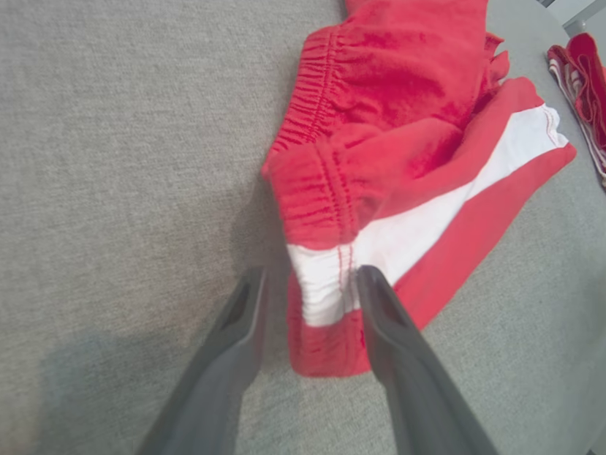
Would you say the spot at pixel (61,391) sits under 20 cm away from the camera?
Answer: Yes
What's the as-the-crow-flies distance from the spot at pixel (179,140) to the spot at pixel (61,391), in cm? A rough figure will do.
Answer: Around 10 cm
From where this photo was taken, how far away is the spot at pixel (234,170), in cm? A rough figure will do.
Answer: Around 16 cm
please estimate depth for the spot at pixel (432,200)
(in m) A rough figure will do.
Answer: Around 0.15 m
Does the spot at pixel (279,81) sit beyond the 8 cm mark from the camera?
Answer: Yes
